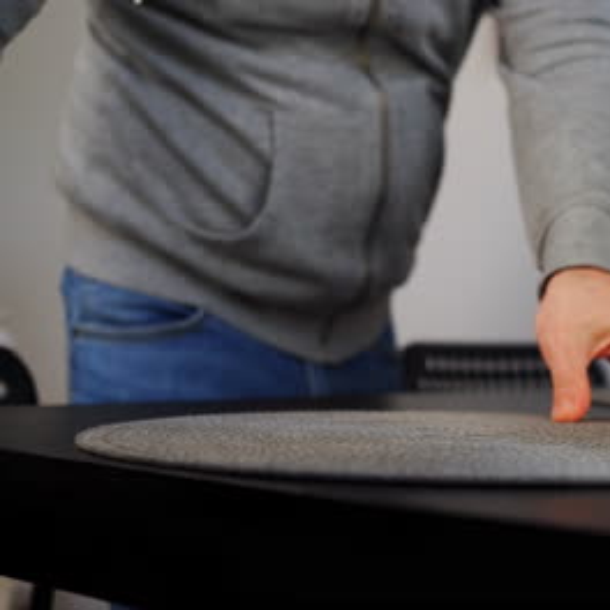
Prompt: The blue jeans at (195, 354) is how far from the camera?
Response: Depth: 2073 mm.

